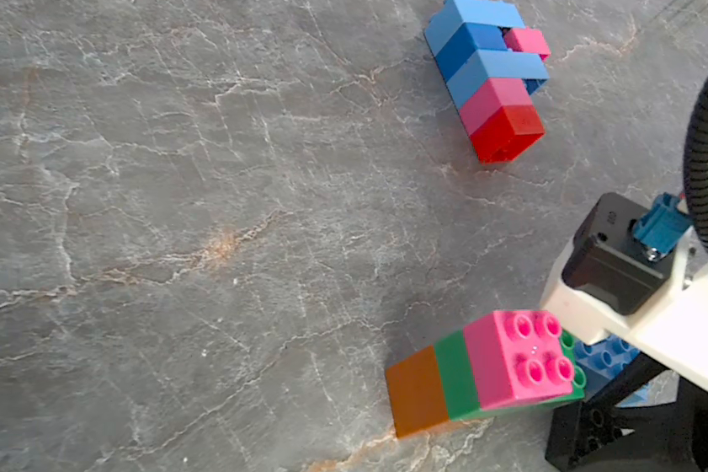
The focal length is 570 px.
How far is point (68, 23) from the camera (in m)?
0.251
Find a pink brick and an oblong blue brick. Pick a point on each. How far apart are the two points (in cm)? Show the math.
Pink brick: at (522, 368), depth ≈ 20.5 cm
Oblong blue brick: at (488, 63), depth ≈ 35.3 cm
Offset across the image ≈ 16.2 cm
Depth offset = 35.3 − 20.5 = 14.8 cm
Straight-line distance = √(offset across the image² + depth offset²) = √(16.2² + 14.8²) = 21.9 cm
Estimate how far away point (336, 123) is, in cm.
31.4
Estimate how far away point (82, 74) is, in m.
0.246
